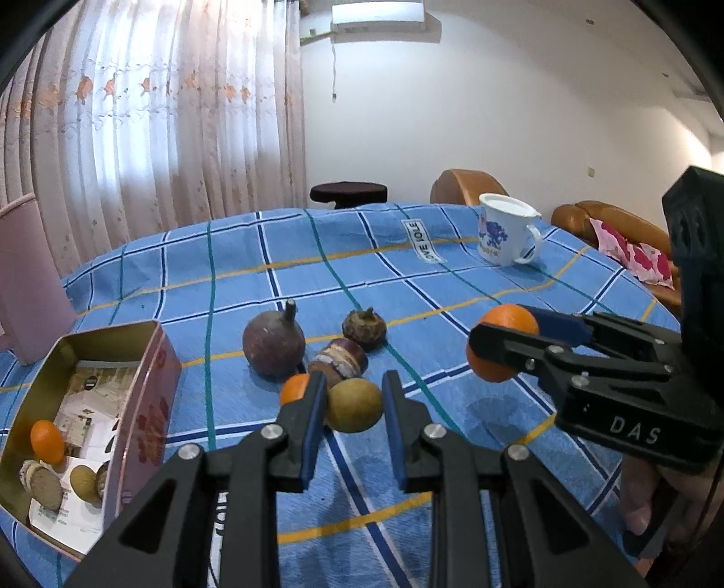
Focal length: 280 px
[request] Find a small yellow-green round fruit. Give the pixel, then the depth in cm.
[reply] column 355, row 404, 12 cm
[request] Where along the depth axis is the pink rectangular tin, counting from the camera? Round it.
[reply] 16 cm
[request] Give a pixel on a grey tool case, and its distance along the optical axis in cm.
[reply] not found
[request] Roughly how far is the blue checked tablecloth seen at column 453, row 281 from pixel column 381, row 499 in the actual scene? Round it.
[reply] 28 cm
